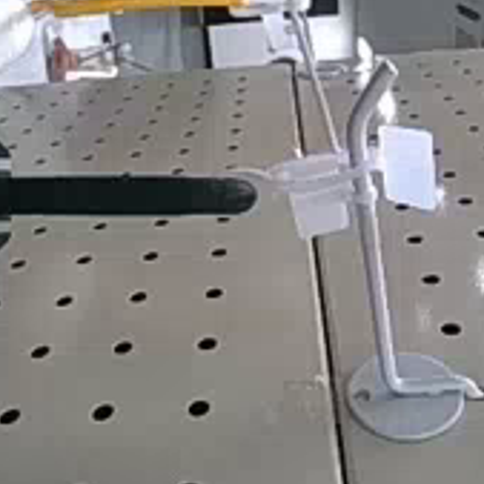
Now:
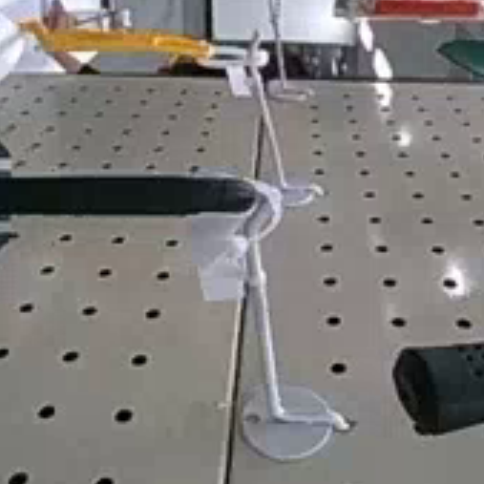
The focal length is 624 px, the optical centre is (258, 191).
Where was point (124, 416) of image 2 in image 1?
[199, 409]
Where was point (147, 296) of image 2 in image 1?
[204, 275]
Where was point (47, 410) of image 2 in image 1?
[103, 411]
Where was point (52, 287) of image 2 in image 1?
[92, 277]
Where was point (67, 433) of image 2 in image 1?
[131, 435]
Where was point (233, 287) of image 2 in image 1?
[336, 214]
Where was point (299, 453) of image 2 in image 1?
[430, 430]
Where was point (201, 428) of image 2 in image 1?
[299, 413]
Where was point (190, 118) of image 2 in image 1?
[218, 104]
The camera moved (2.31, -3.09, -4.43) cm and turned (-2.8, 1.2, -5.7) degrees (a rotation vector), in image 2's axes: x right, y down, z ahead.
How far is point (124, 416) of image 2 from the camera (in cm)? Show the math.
Same point in image 1: (199, 409)
Lens distortion: small
Corrected for the turn = (199, 409) rotated by (2.8, -1.2, 5.7) degrees = (167, 368)
Parallax in y = 368 - 416 = -48 px
Pixels from centre = 368 - 191 = 177 px
Depth = (focal length * move down - pixels from centre * move ahead) / parallax = (624 * (-3.09) - 177 * (-4.43)) / (-48) = (-1928.16 - (-784.11)) / (-48) = -1144.05 / (-48) = 23.8 cm
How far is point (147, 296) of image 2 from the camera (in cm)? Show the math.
Same point in image 1: (204, 275)
Lens distortion: small
Corrected for the turn = (204, 275) rotated by (2.8, -1.2, 5.7) degrees = (185, 238)
Parallax in y = 238 - 296 = -58 px
Pixels from centre = 238 - 191 = 47 px
Depth = (focal length * move down - pixels from centre * move ahead) / parallax = (624 * (-3.09) - 47 * (-4.43)) / (-58) = (-1928.16 - (-208.21)) / (-58) = -1719.95 / (-58) = 29.7 cm
